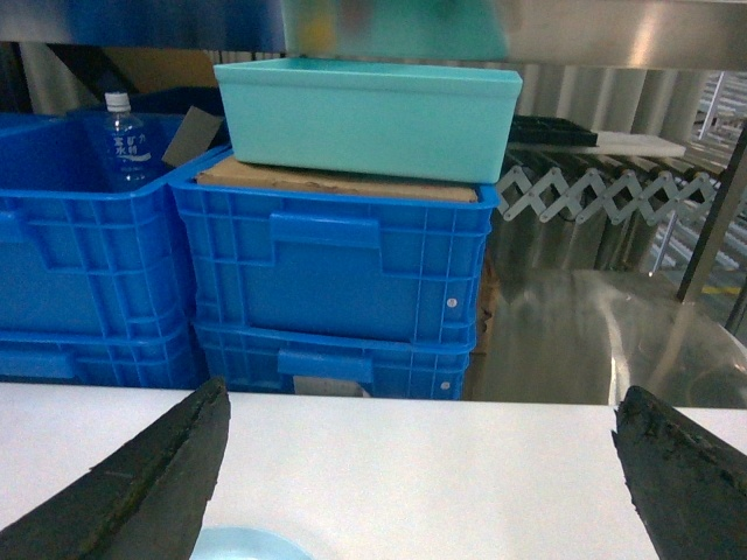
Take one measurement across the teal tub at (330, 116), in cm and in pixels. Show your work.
Actual span ≈ 29.9 cm
Endpoints: (225, 110), (509, 127)
Apparent span = √((509 - 225)² + (127 - 110)²) = 285 px
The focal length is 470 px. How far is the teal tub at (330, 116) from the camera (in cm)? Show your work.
Distance from the camera = focal length · actual span / apparent span = 470 · 29.9 / 285 = 49.3 cm
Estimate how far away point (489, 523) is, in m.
0.373
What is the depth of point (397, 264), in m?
0.463
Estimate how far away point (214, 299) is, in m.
0.501
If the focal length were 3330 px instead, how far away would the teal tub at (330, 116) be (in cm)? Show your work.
Distance from the camera = focal length · actual span / apparent span = 3330 · 29.9 / 285 = 349.4 cm
